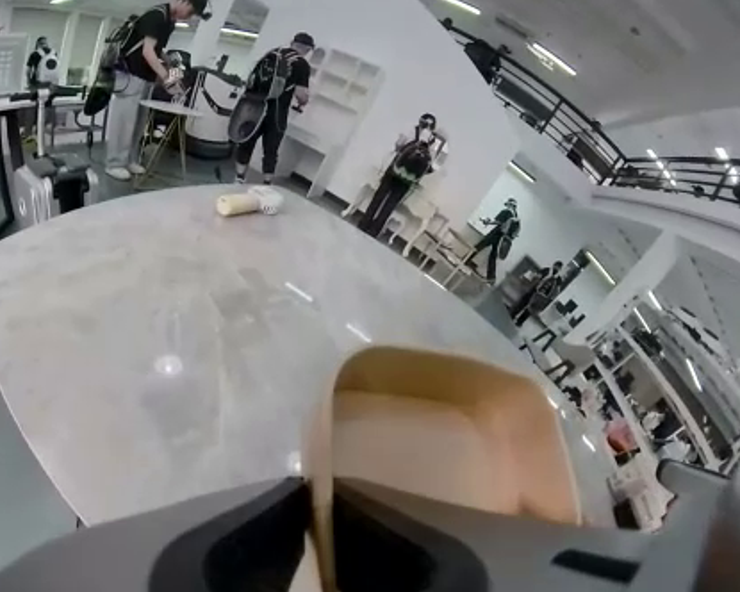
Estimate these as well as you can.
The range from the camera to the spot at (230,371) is 18 cm.
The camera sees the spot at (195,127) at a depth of 257 cm.
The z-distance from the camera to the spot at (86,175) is 56 cm.
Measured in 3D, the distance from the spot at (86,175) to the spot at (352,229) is 88 cm.
